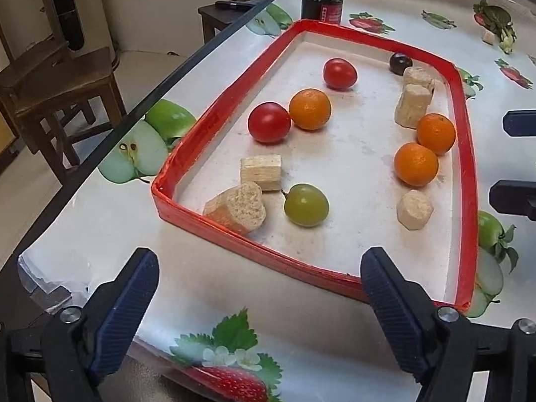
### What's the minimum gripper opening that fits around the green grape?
2.8 cm

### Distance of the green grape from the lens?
18.2 cm

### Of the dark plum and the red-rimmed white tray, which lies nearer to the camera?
the red-rimmed white tray

